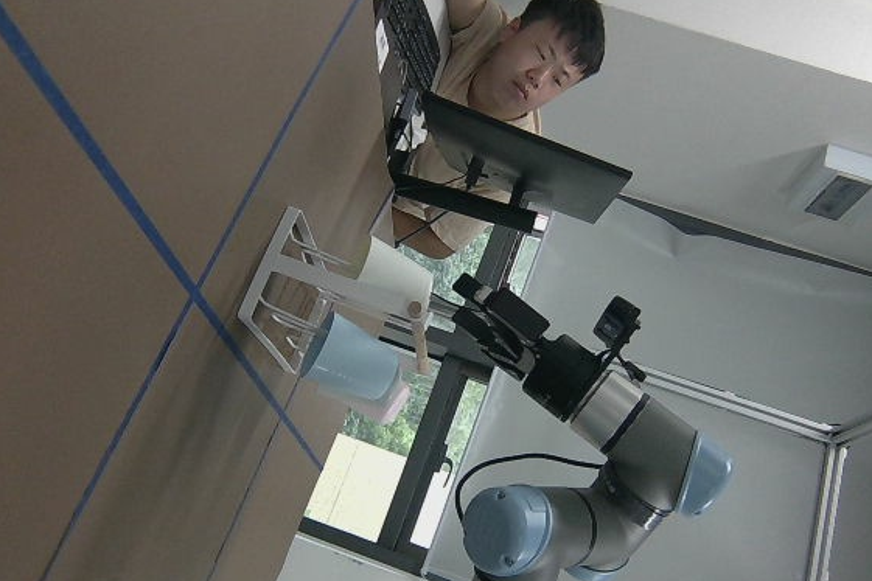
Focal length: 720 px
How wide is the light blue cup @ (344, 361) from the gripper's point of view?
9.7 cm.

